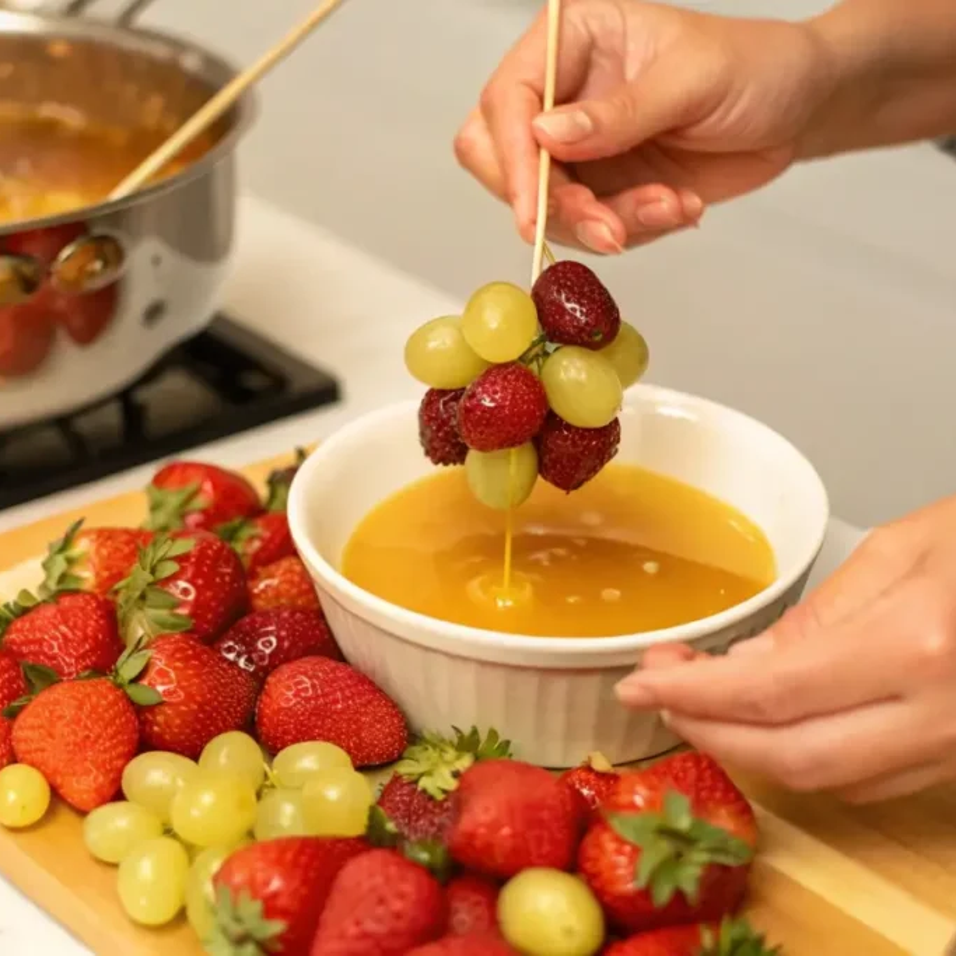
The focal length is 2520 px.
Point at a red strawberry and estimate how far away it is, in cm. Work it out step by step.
Position in the image: (669, 846)
Opposite edges: (605, 913), (734, 783)
Size in pixels = √((734 − 605)² + (913 − 783)²) = 183 px
True size ≈ 4.6 cm
Depth = focal length × true size ÷ size in pixels = 2520 × 4.6 ÷ 183 = 63.3 cm
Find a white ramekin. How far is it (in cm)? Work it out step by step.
Position in the image: (550, 669)
Opposite edges: (332, 622), (826, 524)
Size in pixels = √((826 − 332)² + (622 − 524)²) = 504 px
True size ≈ 14.3 cm
Depth = focal length × true size ÷ size in pixels = 2520 × 14.3 ÷ 504 = 71.5 cm
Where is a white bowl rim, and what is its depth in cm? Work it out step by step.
Position in the image: (539, 641)
Opposite edges: (303, 559), (819, 550)
Size in pixels = √((819 − 303)² + (559 − 550)²) = 516 px
True size ≈ 14.2 cm
Depth = focal length × true size ÷ size in pixels = 2520 × 14.2 ÷ 516 = 69.3 cm
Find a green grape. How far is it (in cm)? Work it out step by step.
Position in the image: (206, 888)
Opposite edges: (198, 935), (216, 847)
Size in pixels = √((216 − 198)² + (935 − 847)²) = 90 px
True size ≈ 2.3 cm
Depth = focal length × true size ÷ size in pixels = 2520 × 2.3 ÷ 90 = 64.4 cm
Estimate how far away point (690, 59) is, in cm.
83.5
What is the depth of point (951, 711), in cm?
64.2
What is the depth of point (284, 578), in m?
0.779
